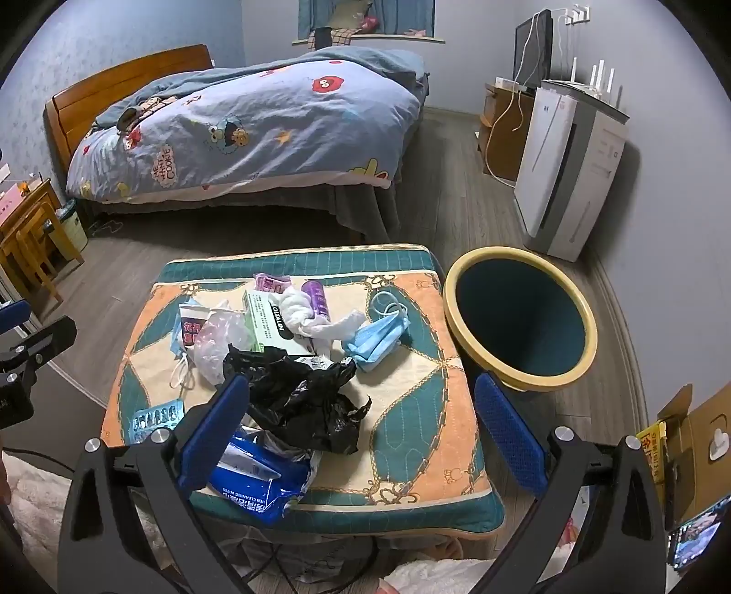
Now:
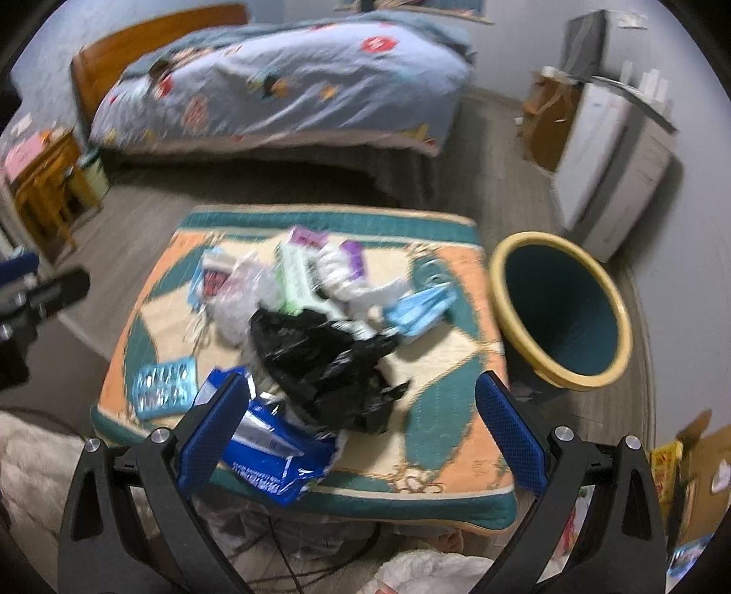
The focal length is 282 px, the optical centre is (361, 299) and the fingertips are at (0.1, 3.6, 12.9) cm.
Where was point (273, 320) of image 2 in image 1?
[243, 360]
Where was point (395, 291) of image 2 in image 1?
[353, 323]
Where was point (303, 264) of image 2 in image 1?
[269, 307]
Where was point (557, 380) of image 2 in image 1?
[519, 385]
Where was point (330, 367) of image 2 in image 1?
[292, 396]
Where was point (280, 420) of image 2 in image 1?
[260, 448]
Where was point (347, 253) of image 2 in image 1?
[309, 292]
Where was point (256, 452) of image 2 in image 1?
[242, 477]
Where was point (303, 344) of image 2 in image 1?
[267, 377]
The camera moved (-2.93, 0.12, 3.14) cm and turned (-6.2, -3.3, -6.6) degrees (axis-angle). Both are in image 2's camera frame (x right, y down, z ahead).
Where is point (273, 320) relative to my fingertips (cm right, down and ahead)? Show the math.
In image 1: (243, 360)
Lens distortion: too large to triangulate
Estimated depth ~ 18.7 cm
Right of the camera ~ -6.1 cm
Down from the camera ~ 1.4 cm
From the fingertips = (right, down, depth) - fingertips = (-6.1, 1.4, 18.7) - (0.1, 3.6, 12.9) = (-6.2, -2.2, 5.8) cm
Between the fingers? no
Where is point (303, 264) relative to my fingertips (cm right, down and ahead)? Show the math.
In image 1: (269, 307)
Lens distortion: too large to triangulate
Estimated depth ~ 32.3 cm
Right of the camera ~ -6.9 cm
Down from the camera ~ -4.1 cm
From the fingertips = (right, down, depth) - fingertips = (-6.9, -4.1, 32.3) - (0.1, 3.6, 12.9) = (-7.0, -7.7, 19.4) cm
Between the fingers? no
